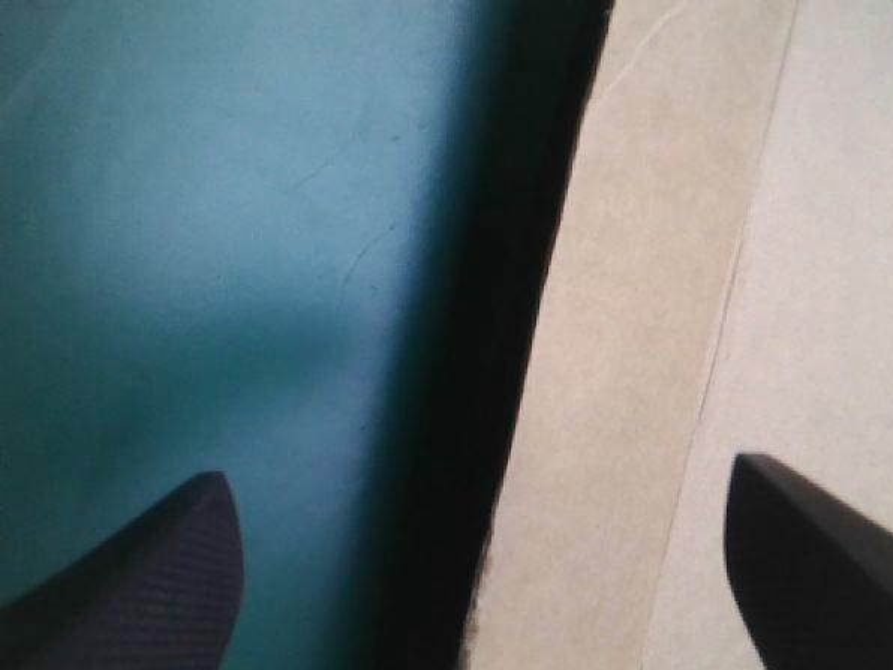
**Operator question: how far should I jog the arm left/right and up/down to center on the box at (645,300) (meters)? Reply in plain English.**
Adjust 0.046 m to the right and 0.007 m up.

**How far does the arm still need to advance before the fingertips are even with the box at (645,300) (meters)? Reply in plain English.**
Something like 0.088 m.

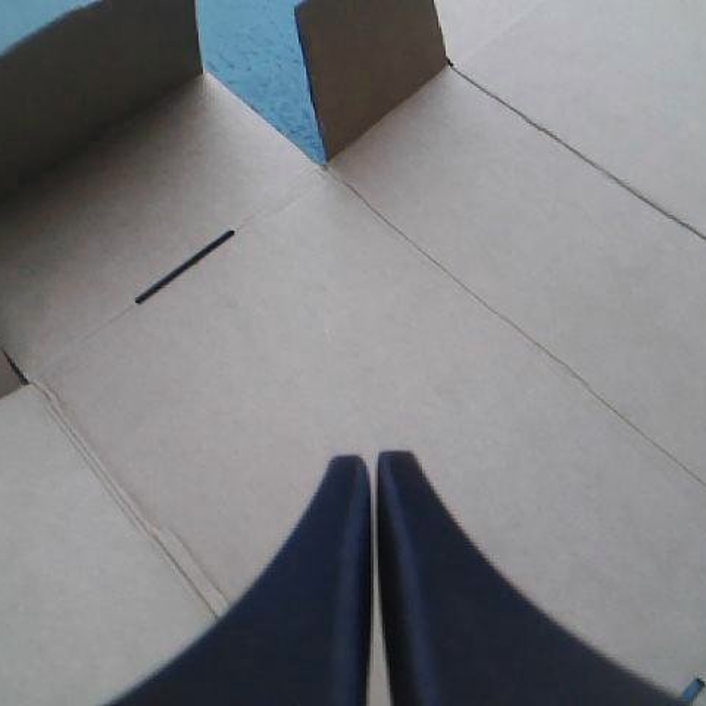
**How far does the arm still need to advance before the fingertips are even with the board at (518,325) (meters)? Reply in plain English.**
Something like 0.217 m.

